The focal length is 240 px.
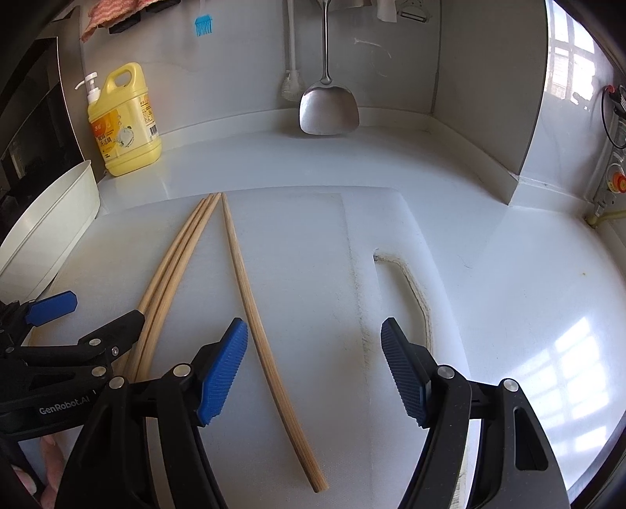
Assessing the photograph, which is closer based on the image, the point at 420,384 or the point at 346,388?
the point at 420,384

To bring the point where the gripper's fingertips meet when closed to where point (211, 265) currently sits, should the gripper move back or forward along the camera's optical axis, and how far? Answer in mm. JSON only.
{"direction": "forward", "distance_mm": 29}

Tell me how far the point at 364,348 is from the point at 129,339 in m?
0.131

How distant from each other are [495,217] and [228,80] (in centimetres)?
47.4

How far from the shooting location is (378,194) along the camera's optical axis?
0.692 feet

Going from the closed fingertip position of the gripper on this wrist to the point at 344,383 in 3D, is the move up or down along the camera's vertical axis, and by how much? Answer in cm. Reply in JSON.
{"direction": "down", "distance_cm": 2.0}

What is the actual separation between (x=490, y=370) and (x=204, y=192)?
30.8 centimetres

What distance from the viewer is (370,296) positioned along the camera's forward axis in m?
0.140

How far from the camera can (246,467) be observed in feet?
0.256

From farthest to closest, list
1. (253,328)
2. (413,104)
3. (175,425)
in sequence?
(413,104) → (253,328) → (175,425)

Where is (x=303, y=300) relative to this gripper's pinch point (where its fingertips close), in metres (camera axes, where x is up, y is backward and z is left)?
(0.017, -0.010, 0.008)

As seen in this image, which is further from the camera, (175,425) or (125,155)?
(125,155)

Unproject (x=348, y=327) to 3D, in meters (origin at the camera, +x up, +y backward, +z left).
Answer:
(-0.033, -0.127, -0.019)

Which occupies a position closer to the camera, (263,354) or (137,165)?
(263,354)

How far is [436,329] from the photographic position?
0.410 feet

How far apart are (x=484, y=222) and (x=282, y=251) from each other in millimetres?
209

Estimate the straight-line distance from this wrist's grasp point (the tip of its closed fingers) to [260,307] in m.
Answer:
0.036

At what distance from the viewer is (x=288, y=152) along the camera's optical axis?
11.96 inches

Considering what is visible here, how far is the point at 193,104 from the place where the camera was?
1.127 ft

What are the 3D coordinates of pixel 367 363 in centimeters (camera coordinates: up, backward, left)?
(-4.9, -11.3, -2.7)

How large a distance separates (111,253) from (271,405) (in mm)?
209

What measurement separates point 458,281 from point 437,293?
0.033 metres

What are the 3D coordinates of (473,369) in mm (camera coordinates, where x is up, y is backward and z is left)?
(-61, -111, -95)

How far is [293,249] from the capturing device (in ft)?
0.545

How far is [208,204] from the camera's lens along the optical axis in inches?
7.93

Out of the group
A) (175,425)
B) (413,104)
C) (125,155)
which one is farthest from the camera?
(413,104)

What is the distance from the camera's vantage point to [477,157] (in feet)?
0.891
